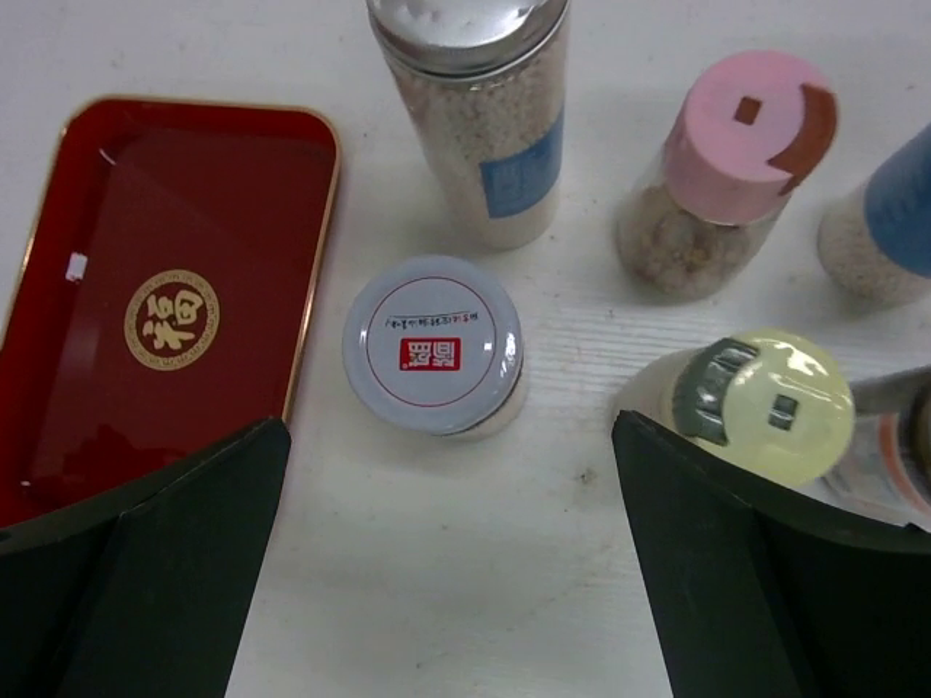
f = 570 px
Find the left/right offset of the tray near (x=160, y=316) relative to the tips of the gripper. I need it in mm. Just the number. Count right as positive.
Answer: -162
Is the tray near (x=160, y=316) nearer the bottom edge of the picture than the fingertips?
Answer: no
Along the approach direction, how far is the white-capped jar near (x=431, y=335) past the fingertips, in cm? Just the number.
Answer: 4.7
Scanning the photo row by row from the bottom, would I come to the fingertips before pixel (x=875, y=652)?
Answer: no
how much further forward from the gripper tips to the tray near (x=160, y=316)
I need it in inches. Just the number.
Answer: 5.3
